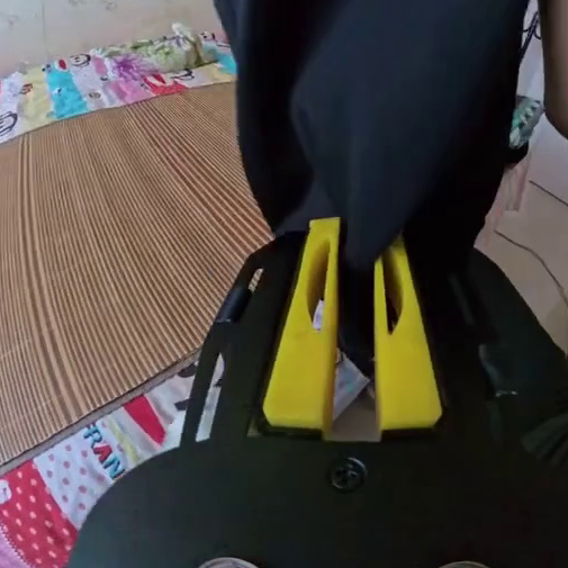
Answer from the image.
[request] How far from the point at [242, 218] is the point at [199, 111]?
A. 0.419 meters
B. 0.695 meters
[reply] A.
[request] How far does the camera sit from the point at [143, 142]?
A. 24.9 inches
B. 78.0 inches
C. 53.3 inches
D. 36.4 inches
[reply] A.
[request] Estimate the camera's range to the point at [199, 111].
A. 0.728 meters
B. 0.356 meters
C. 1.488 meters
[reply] A.
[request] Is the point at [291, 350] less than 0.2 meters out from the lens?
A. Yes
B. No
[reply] A.
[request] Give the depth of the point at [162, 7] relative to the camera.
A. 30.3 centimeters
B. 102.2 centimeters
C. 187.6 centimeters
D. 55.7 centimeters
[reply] B.
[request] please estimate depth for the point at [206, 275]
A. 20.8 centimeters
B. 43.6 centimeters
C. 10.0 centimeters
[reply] B.
